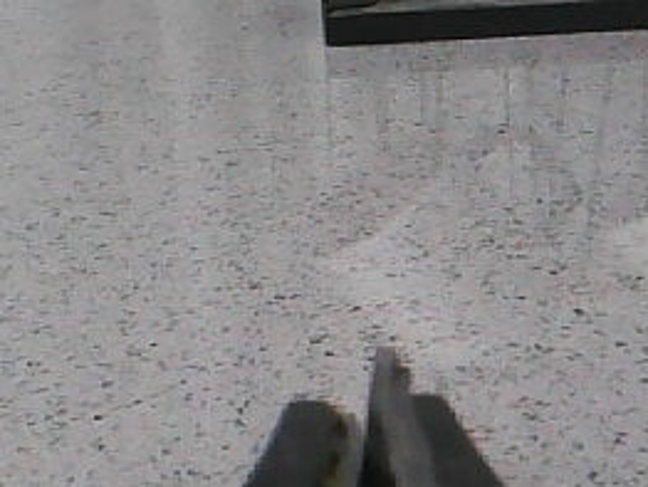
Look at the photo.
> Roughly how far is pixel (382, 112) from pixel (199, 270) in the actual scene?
142mm
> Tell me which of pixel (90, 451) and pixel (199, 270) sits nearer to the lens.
pixel (90, 451)
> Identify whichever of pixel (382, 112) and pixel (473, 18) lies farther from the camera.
pixel (473, 18)
